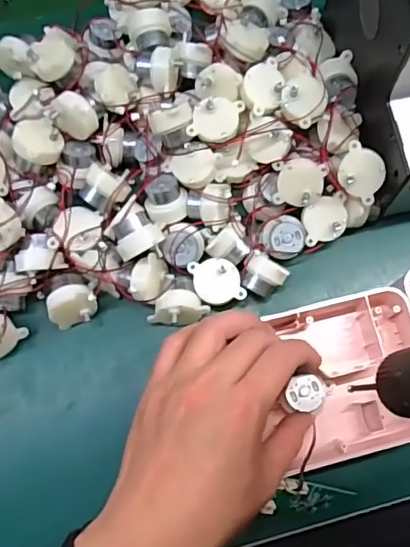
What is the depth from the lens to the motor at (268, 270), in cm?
36.7
